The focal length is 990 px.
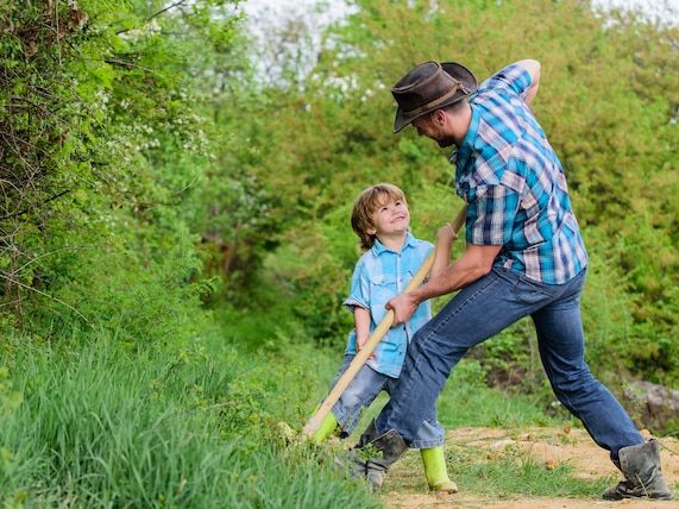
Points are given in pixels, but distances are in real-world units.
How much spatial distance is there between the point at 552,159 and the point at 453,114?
1.74 ft

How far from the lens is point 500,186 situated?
14.6ft

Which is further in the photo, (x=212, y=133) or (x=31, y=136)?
(x=212, y=133)

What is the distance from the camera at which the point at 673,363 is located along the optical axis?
1197cm

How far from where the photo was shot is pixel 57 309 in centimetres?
577

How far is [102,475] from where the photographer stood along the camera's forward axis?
11.3 feet

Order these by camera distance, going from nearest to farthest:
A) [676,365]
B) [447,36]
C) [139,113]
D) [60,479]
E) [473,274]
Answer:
1. [60,479]
2. [473,274]
3. [139,113]
4. [676,365]
5. [447,36]

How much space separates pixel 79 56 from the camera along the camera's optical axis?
17.6ft

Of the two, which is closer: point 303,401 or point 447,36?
point 303,401

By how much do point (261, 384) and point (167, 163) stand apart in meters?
9.74

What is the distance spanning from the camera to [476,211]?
14.9 feet

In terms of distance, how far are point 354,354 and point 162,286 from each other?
5.68 ft

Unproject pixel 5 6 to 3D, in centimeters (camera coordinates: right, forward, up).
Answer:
(-160, 475, 118)

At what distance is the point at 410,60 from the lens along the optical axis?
1682 centimetres

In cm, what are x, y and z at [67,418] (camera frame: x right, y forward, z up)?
(-102, 372, -61)

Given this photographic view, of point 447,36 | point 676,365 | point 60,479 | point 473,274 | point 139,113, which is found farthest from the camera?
point 447,36

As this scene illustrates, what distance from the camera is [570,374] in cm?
484

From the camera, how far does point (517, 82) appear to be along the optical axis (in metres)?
5.00

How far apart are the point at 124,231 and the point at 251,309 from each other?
32.8 ft

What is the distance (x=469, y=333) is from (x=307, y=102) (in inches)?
580

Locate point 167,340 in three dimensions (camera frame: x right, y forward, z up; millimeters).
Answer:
(-1016, 5857, -508)

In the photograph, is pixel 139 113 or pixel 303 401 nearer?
pixel 303 401

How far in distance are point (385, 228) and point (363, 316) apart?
472mm
